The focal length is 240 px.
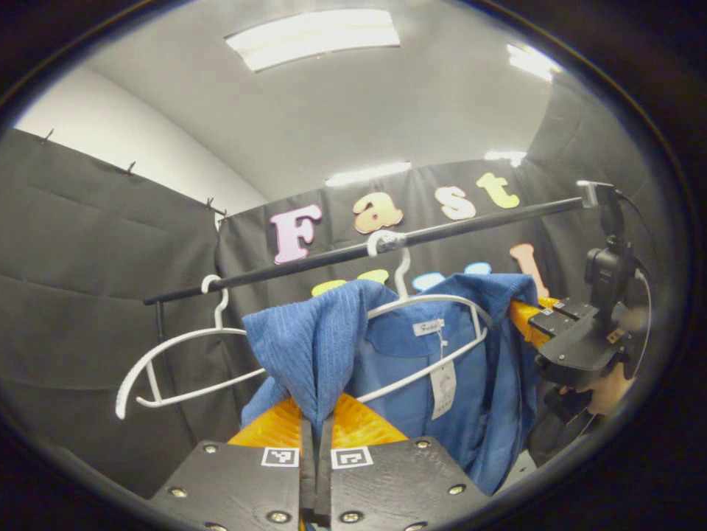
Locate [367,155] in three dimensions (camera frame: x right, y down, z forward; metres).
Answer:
(0.231, -1.567, 2.689)

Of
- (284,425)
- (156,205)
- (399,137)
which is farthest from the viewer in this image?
(399,137)

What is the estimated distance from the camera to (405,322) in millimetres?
228

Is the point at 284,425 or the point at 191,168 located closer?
the point at 284,425

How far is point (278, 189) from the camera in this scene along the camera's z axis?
300.0 centimetres

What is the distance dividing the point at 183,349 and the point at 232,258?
0.594 metres

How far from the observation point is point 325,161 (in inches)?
104.76

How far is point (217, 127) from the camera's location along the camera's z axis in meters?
1.565

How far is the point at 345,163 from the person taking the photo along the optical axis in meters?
2.787

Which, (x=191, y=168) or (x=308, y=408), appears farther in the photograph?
(x=191, y=168)

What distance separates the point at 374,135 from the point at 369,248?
8.622ft

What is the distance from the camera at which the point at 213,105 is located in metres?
1.291

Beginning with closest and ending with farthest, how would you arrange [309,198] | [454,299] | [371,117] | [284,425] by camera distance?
[284,425]
[454,299]
[309,198]
[371,117]

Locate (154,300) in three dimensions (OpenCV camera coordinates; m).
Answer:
(-0.387, 0.079, 0.337)

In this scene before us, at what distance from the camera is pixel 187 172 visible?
1393 mm

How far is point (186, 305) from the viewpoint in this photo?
0.860 metres

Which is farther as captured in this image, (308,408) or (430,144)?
(430,144)

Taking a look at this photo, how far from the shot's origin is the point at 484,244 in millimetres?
870

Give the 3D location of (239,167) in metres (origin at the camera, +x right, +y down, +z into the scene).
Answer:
(-1.268, -1.318, 2.297)

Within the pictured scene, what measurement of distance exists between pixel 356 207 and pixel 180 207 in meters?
0.965

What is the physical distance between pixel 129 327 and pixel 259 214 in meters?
0.975

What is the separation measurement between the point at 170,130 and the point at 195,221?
118.5cm

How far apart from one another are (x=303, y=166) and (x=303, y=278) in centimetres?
222.3
